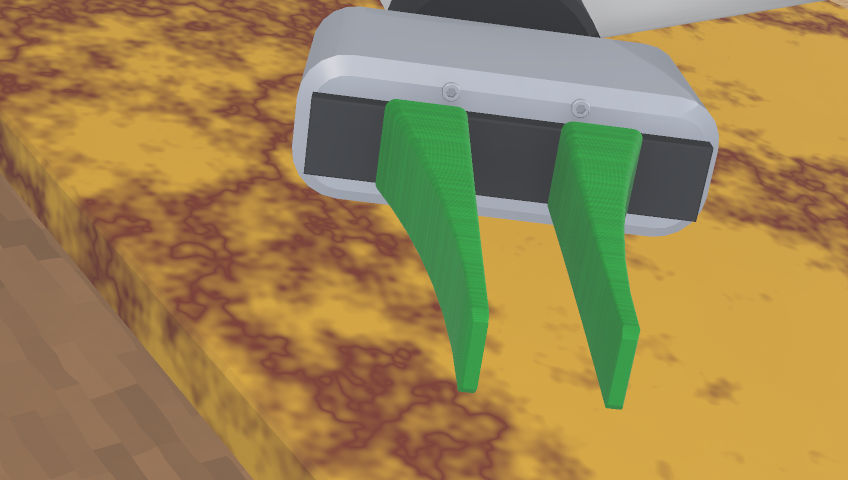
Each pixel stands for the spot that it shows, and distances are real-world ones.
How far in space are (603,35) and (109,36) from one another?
276 millimetres

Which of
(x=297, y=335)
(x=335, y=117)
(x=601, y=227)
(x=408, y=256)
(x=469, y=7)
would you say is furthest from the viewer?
(x=408, y=256)

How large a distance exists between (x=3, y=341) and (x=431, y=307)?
1.349 meters

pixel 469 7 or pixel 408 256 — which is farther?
pixel 408 256

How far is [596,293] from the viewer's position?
0.844 ft

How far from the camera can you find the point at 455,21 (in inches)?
14.90

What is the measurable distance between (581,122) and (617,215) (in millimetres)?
55

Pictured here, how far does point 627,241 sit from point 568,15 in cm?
20.8

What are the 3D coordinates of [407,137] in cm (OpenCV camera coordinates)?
(-0.4, -2.5, 30.6)

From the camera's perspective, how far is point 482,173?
13.07 inches

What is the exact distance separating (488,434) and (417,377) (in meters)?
0.036

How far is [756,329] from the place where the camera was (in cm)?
53.5

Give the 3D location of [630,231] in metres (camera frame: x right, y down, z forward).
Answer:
(0.057, -0.002, 0.349)

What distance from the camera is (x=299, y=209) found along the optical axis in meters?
0.537

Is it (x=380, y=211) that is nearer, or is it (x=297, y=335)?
(x=297, y=335)

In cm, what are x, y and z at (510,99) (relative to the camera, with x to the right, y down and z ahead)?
(2.3, -3.7, 33.0)

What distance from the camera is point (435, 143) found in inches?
11.86

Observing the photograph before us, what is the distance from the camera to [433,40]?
35.4 centimetres

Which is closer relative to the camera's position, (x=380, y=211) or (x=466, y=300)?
(x=466, y=300)

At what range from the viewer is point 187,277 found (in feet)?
1.566

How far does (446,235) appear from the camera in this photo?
26.5 centimetres

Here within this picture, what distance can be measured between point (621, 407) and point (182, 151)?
358 mm

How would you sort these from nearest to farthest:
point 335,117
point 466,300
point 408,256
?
point 466,300 → point 335,117 → point 408,256
